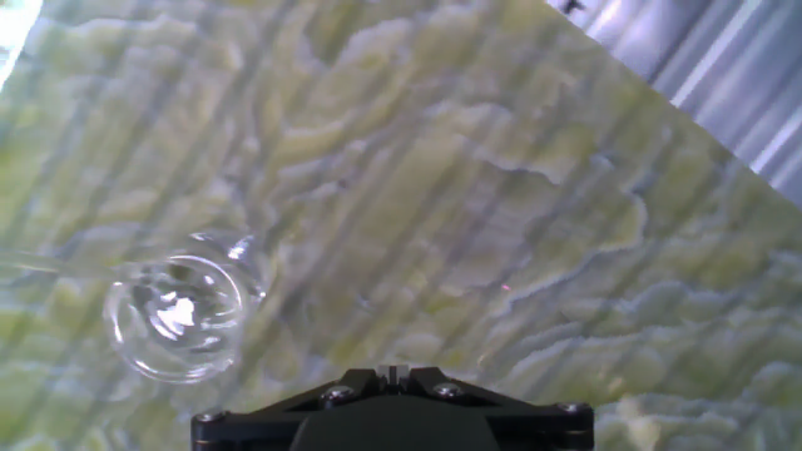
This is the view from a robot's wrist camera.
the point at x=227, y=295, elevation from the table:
15 millimetres
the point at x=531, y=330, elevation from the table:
0 millimetres
